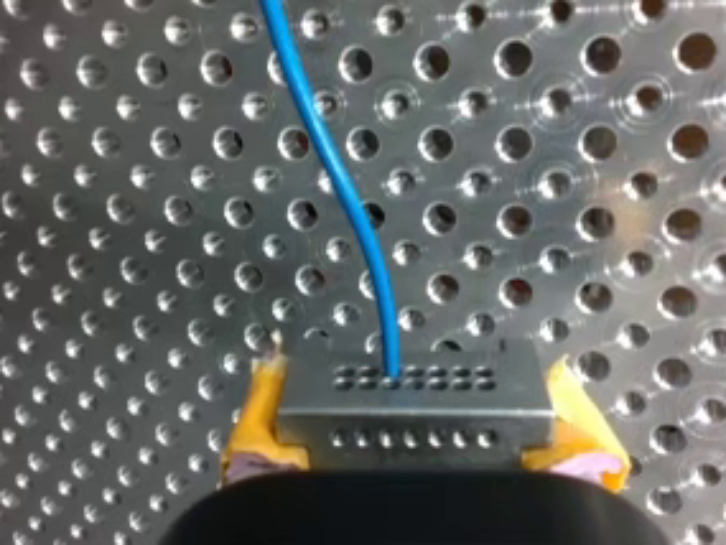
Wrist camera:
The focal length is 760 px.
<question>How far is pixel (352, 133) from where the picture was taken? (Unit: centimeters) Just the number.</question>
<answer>20.2</answer>
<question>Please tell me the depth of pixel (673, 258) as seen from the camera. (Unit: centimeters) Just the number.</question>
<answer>18.5</answer>
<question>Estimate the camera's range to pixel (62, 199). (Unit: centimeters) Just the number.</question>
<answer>24.5</answer>
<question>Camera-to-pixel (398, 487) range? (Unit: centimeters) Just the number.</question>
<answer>8.2</answer>
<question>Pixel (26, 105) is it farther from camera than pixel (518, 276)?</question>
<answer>Yes</answer>
